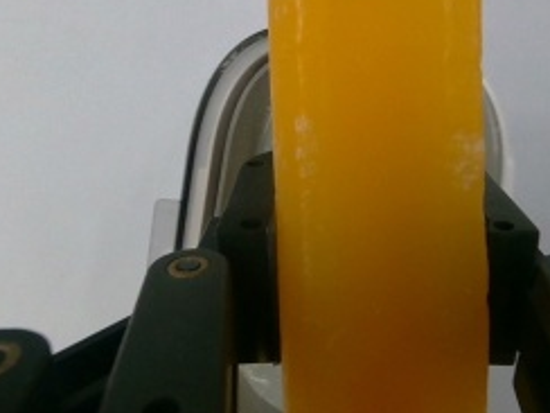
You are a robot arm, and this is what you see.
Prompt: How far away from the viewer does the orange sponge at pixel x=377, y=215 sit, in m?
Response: 0.073 meters

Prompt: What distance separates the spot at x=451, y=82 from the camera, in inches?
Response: 2.8 inches

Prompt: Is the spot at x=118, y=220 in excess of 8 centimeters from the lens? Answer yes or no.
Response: yes

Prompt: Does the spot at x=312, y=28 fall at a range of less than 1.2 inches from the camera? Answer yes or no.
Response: no

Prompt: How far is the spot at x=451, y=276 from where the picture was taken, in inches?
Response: 2.9 inches

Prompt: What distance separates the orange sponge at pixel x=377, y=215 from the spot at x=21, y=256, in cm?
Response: 18.2 centimeters

